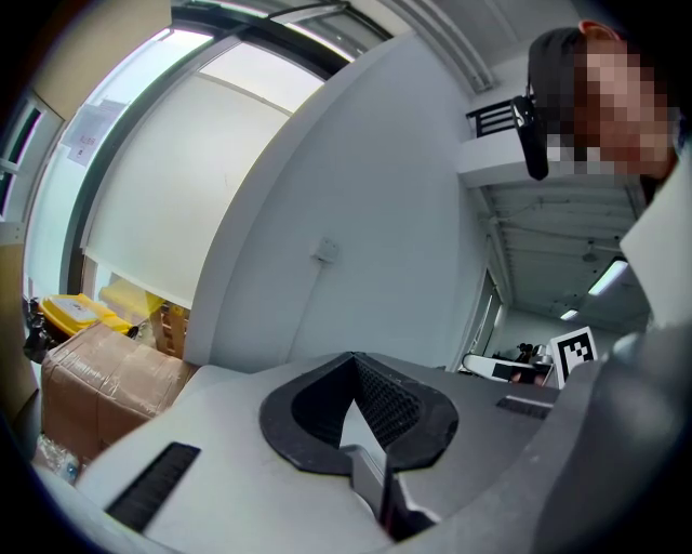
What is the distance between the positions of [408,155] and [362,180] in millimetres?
410

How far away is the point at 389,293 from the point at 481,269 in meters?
1.670

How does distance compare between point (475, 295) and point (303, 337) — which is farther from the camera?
point (475, 295)

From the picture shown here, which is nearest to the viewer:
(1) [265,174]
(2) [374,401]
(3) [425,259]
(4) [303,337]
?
(2) [374,401]

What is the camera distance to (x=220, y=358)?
44.5 centimetres

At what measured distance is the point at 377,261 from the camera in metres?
0.760

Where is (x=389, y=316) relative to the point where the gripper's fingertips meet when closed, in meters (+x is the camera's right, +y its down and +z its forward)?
(0.207, 0.159, 0.748)

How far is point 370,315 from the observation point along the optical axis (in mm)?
781

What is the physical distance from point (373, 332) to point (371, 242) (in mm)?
450

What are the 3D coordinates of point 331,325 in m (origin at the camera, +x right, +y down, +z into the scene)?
(-0.079, 0.203, 0.675)

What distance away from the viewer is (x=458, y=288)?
52.08 inches

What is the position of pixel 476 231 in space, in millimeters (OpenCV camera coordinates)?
(1342, -494, 1450)

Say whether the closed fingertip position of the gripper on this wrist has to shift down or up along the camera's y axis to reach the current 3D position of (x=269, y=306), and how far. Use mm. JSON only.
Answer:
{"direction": "down", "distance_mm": 49}

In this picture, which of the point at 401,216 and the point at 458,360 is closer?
the point at 401,216

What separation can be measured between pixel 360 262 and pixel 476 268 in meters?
1.609

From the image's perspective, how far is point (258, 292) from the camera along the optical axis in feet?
1.660

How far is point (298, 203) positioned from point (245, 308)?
0.406 meters

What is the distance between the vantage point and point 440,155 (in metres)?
0.956

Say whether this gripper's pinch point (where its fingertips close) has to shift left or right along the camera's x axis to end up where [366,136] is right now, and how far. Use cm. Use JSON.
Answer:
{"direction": "right", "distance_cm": 6.7}

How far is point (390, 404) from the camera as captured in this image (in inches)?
2.76

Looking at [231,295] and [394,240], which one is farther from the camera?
[394,240]

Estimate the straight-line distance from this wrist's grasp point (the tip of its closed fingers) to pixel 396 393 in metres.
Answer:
0.045

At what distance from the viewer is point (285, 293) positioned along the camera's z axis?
55.7cm

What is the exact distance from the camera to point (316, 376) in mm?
77

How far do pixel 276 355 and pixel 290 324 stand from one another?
0.138 m

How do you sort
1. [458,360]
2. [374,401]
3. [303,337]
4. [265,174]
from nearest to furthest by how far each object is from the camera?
1. [374,401]
2. [265,174]
3. [303,337]
4. [458,360]

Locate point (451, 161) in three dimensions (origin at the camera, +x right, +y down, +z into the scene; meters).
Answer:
(0.833, -0.953, 1.048)
